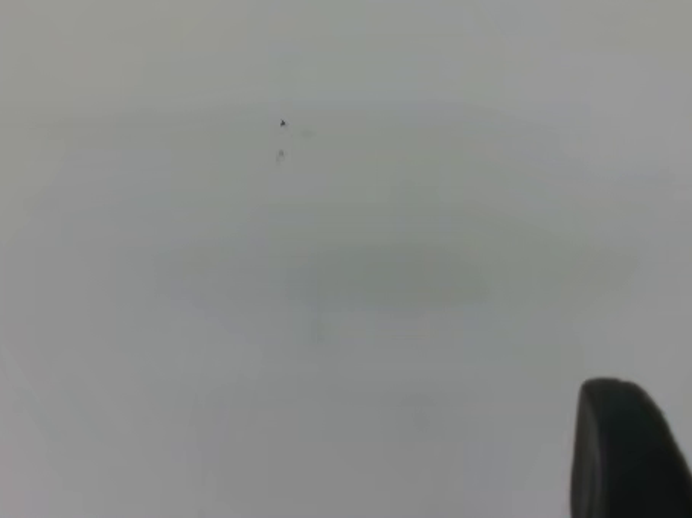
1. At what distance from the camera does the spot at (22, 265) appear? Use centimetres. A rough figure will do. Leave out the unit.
54
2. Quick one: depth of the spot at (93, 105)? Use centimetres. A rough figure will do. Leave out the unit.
58
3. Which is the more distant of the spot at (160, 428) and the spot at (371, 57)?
spot at (371, 57)
